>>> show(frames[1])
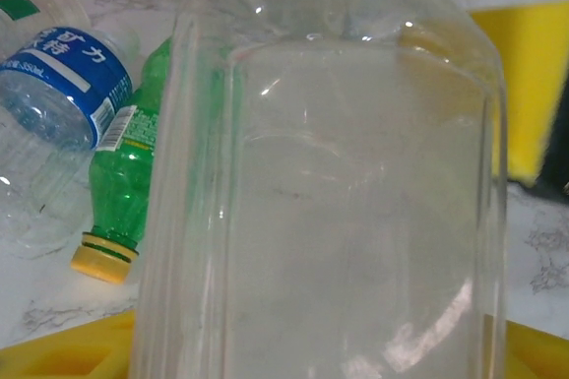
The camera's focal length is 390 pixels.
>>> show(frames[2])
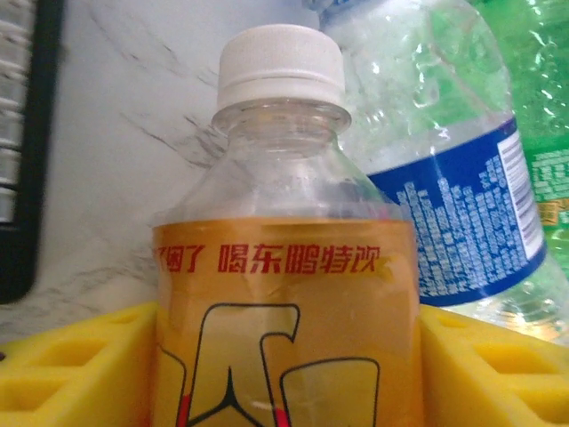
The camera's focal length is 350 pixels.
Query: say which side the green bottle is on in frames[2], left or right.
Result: Right
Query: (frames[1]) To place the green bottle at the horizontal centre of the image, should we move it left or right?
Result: Right
